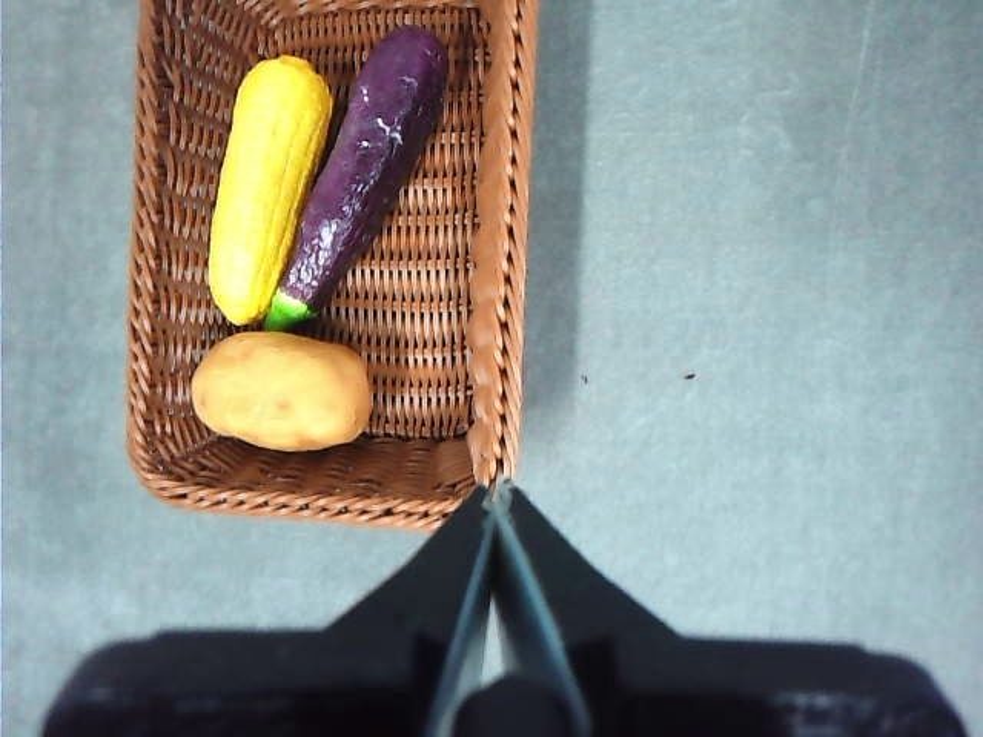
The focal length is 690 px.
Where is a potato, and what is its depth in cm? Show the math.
Pixel: (271, 390)
Endpoints: (195, 372), (369, 411)
Size in pixels = sqrt((369 - 195)^2 + (411 - 372)^2) = 178 px
Physical size ≈ 8.4 cm
Distance from the camera = focal length * physical size / size in pixels = 690 * 8.4 / 178 = 32.6 cm
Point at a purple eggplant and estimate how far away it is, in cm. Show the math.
Pixel: (397, 91)
Endpoints: (310, 316), (424, 29)
Size in pixels = sqrt((424 - 310)^2 + (316 - 29)^2) = 309 px
Physical size ≈ 14.7 cm
Distance from the camera = focal length * physical size / size in pixels = 690 * 14.7 / 309 = 32.8 cm
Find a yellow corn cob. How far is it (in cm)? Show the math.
Pixel: (281, 114)
Endpoints: (239, 322), (293, 57)
Size in pixels = sqrt((293 - 239)^2 + (322 - 57)^2) = 270 px
Physical size ≈ 13.0 cm
Distance from the camera = focal length * physical size / size in pixels = 690 * 13.0 / 270 = 33.2 cm
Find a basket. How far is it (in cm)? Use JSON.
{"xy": [427, 307], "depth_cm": 36.8}
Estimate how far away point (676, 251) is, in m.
0.357
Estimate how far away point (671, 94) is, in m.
0.356
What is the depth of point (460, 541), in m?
0.102
